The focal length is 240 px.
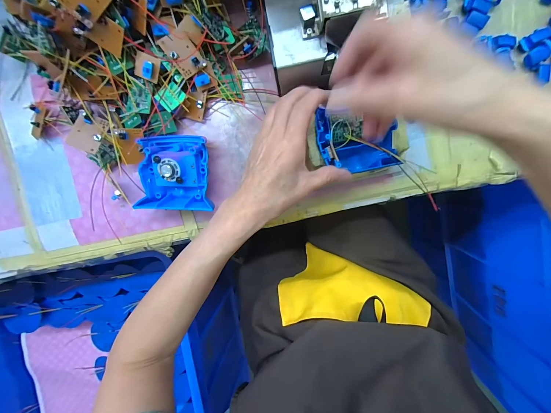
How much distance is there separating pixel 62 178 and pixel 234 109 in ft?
0.822

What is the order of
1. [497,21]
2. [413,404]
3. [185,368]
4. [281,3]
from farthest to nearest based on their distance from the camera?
[185,368] → [497,21] → [281,3] → [413,404]

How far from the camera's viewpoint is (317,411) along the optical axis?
187 millimetres

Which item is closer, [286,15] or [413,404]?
[413,404]

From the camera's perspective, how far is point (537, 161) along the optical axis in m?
0.151

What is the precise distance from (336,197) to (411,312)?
0.646 feet

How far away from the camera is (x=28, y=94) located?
31.7cm

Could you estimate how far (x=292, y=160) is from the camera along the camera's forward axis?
0.231m

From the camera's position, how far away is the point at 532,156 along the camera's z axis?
15.1cm

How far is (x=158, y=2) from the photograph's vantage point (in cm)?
25.2

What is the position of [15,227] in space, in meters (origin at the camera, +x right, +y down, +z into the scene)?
(-0.347, 0.029, 0.324)

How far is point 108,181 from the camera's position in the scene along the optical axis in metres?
0.305

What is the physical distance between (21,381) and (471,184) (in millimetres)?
970

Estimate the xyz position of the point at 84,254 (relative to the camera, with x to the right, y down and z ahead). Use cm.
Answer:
(-26.6, 6.7, 33.9)

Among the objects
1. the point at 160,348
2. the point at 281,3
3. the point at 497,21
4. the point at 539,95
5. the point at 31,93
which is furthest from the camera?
the point at 31,93

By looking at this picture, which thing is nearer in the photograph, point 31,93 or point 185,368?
point 31,93

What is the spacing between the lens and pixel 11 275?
1.141ft

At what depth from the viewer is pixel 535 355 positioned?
1.409 ft

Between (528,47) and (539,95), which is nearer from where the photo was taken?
(539,95)

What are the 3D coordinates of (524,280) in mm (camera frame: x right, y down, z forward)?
(439, 130, 429)

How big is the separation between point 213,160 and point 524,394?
73.3 cm

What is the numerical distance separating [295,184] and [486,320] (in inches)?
24.03

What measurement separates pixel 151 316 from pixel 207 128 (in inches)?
8.67
